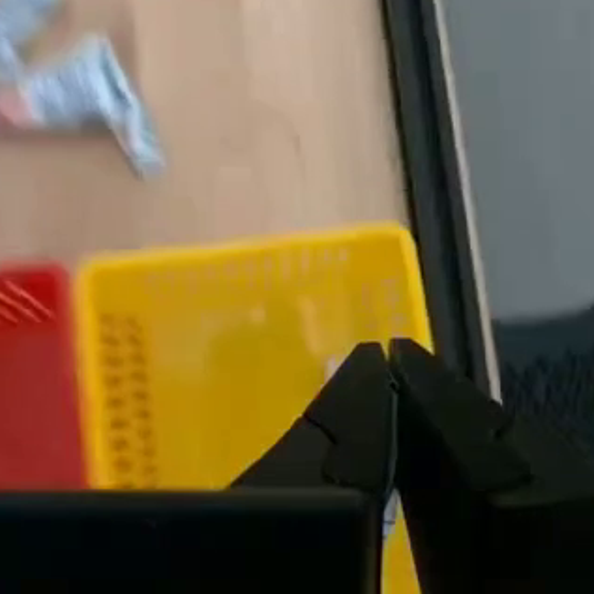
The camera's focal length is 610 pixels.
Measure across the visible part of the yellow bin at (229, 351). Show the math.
Physical size ≈ 11.6 cm
Edge pixels: (77, 380), (429, 340)
Apparent size = sqrt((429 - 77)^2 + (380 - 340)^2) = 354 px
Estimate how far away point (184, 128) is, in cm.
26.6
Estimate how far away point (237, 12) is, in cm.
27.8
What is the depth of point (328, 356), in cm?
25.4
